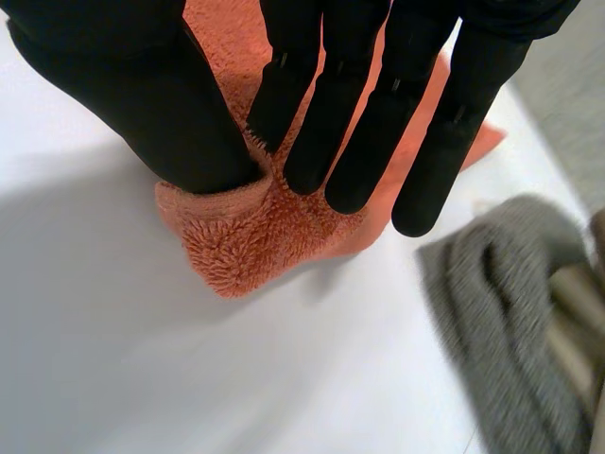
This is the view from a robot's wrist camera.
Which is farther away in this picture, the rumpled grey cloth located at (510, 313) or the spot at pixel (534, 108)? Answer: the spot at pixel (534, 108)
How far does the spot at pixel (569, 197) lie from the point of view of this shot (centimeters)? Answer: 52.3cm
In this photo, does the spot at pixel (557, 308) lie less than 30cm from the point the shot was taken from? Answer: yep
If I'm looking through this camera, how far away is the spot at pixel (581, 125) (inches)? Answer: 19.6in
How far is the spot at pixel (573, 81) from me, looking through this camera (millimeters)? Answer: 489mm
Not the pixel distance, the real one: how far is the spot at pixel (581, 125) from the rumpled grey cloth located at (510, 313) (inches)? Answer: 17.7in
